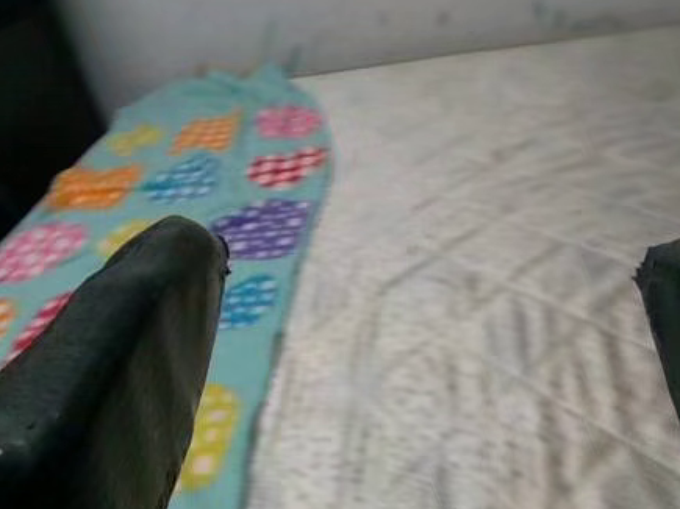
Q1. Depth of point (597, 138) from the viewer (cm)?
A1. The depth is 84.9 centimetres.

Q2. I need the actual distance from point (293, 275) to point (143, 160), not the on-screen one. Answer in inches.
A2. 18.1 inches or so.

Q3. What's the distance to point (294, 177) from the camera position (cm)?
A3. Estimated at 93.4 centimetres.

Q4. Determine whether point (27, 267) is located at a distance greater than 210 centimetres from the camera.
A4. No.

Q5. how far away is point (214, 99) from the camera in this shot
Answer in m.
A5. Roughly 1.215 metres from the viewpoint.

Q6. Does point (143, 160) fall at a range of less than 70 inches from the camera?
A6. Yes.

